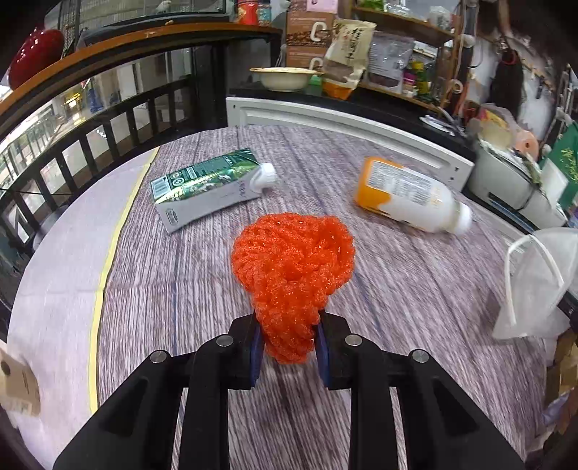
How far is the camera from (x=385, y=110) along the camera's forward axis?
485mm

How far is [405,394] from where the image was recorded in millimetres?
56

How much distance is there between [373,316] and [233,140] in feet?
1.202

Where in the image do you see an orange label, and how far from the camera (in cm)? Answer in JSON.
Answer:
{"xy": [370, 196], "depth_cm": 21.8}

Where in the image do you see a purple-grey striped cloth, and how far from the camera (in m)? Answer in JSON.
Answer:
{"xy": [397, 289], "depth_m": 0.185}

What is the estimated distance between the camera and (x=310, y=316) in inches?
3.63

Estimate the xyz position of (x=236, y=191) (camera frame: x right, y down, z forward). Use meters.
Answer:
(-0.057, -0.054, 0.228)

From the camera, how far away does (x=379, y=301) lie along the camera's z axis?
17.7cm

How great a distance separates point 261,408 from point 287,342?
0.238 feet

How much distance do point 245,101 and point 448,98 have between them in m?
0.742

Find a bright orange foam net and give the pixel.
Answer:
(294,269)

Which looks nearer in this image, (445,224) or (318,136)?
(445,224)

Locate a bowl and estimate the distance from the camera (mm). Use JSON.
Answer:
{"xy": [285, 78], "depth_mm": 509}

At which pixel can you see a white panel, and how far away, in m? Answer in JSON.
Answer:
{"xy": [343, 127], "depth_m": 0.535}

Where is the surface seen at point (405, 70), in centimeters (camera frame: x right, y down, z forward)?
(39.4, -58.8, 51.0)

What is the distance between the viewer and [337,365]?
0.220ft

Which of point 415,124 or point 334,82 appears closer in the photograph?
point 415,124

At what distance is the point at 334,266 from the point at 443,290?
0.517ft

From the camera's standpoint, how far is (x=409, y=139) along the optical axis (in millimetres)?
469

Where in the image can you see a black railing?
(90, 145)

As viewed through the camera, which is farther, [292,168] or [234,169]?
[292,168]

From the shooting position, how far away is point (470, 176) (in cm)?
44.7

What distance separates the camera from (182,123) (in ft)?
3.534
